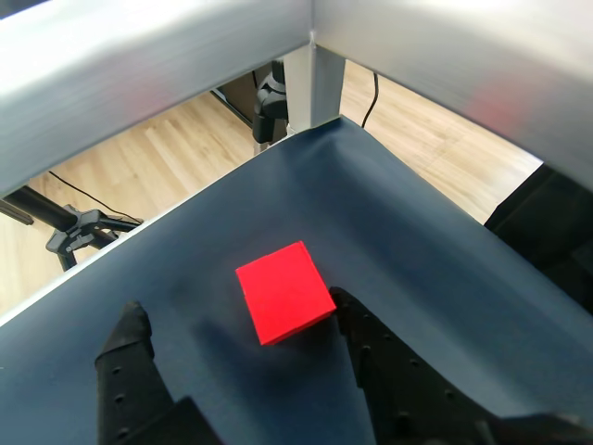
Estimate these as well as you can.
> As seen in the photo, which lies farther from the camera: the surface at (254,390) or the surface at (438,230)?
the surface at (438,230)
> Which is farther out, the surface at (423,225) or the surface at (263,378)?
the surface at (423,225)
> What's the 3D distance the surface at (423,225) to the surface at (283,365)?
13.0 centimeters
> Where along the depth axis is the surface at (283,365), counting from the camera?
12.6 centimeters
> the depth at the surface at (251,396)?
12.0 centimeters
> Guess how far the surface at (229,375) is from the lens.
12.5 centimeters
